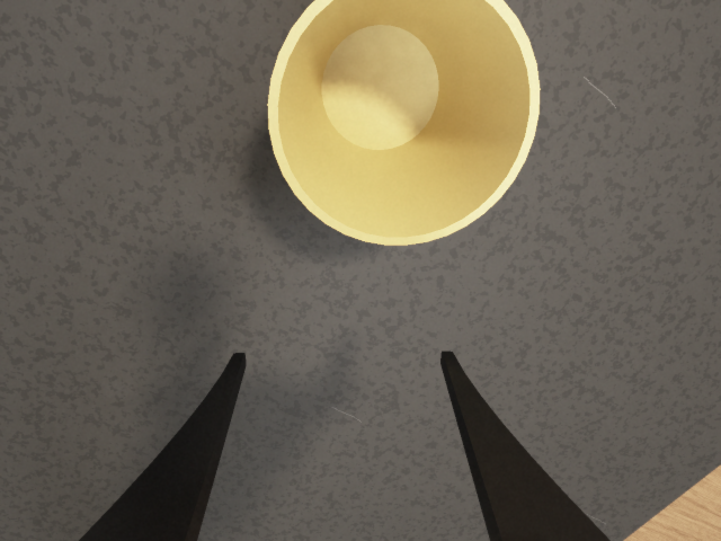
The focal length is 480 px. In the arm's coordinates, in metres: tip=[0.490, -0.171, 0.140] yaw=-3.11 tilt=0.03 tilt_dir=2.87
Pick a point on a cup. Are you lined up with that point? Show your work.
Cup: at (403, 113)
Where the gripper would land: (337, 238)
Error right in the picture ~ 0.030 m
Error up in the picture ~ 0.064 m
Picture right, in the arm's axes = (cos(yaw), sin(yaw)) = (cos(-3.11), sin(-3.11)) = (-1.000, -0.032)
Picture up, in the arm's axes = (-sin(yaw), cos(yaw)) = (0.032, -1.000)
Move = error right * picture right + error up * picture up = 0.030 * (-1.000, -0.032) + 0.064 * (0.032, -1.000) = (-0.028, -0.065) m
Target = tip + move = (0.490, -0.171) + (-0.028, -0.065) = (0.462, -0.236) m
Distance to move = sqrt((-0.028)**2 + (-0.065)**2) = 0.071 m
Lined up (within 0.02 m)? 0.071 >= 0.02, so no
